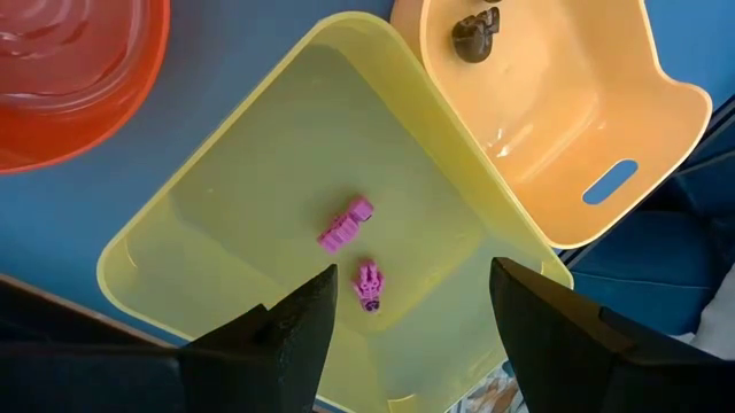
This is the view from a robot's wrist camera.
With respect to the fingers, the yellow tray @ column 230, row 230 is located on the left.
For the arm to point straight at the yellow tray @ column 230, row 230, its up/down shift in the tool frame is 2.0 cm down.
